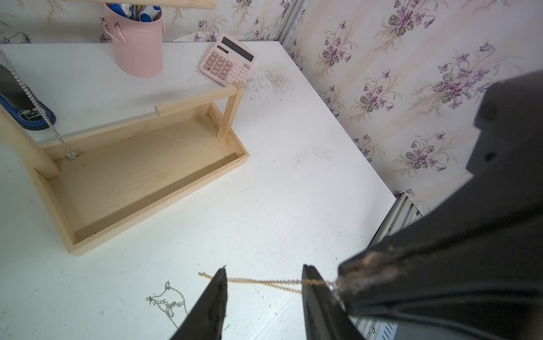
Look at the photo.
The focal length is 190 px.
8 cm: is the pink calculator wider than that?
Yes.
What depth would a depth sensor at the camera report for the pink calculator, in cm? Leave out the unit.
52.9
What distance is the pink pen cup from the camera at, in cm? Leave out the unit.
35.1
